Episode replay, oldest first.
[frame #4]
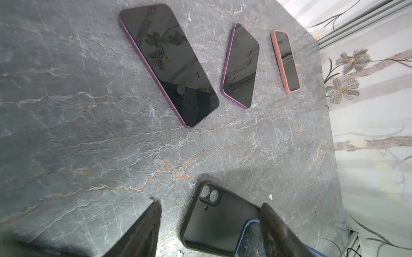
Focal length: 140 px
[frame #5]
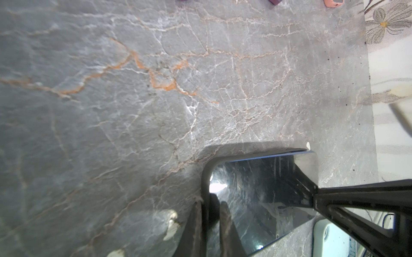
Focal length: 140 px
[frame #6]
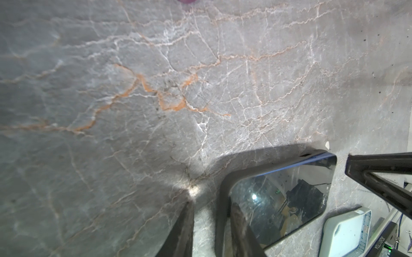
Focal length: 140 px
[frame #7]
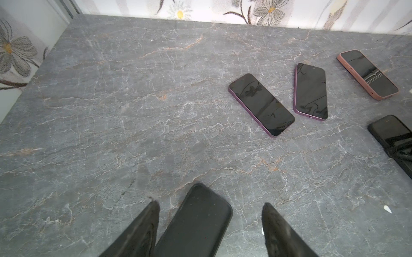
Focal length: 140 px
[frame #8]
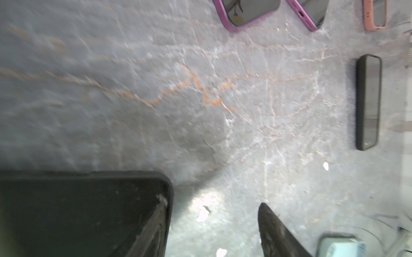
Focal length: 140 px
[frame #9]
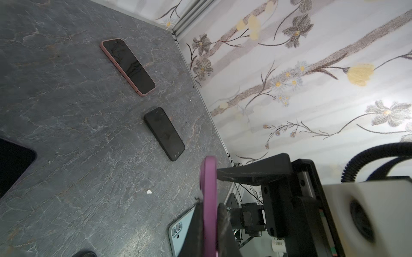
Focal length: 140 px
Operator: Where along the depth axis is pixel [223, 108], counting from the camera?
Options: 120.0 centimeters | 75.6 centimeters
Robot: 75.6 centimeters
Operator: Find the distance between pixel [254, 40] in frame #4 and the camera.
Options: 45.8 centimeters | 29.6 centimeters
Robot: 29.6 centimeters
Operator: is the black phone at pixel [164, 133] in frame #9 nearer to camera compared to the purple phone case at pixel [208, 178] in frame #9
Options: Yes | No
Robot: No
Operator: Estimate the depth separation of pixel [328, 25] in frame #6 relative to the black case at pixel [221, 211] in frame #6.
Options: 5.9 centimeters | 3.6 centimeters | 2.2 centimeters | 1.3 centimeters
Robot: 5.9 centimeters
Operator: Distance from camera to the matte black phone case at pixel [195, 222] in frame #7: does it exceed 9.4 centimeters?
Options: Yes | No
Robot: Yes
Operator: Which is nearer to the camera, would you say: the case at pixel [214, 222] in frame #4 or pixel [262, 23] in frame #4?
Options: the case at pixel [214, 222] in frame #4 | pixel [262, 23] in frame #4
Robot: the case at pixel [214, 222] in frame #4
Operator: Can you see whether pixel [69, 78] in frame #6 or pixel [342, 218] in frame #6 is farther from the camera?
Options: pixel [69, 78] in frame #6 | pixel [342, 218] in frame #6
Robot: pixel [342, 218] in frame #6
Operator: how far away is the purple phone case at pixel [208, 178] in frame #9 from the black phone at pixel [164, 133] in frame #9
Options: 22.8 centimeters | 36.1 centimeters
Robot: 36.1 centimeters
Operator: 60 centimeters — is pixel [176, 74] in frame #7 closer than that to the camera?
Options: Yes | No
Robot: Yes
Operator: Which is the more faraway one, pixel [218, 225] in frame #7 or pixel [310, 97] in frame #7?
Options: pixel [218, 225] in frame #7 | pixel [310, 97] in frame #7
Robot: pixel [310, 97] in frame #7
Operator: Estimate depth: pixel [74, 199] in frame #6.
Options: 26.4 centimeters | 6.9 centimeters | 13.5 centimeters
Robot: 6.9 centimeters
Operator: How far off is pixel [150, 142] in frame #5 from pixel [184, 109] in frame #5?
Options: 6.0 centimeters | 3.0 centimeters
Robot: 3.0 centimeters
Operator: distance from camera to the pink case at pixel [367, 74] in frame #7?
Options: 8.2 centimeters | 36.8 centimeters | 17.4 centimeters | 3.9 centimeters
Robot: 36.8 centimeters
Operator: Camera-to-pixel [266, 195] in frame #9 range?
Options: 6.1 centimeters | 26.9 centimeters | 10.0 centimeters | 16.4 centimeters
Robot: 16.4 centimeters
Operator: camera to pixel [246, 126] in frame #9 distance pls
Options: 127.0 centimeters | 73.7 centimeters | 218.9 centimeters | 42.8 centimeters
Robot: 73.7 centimeters
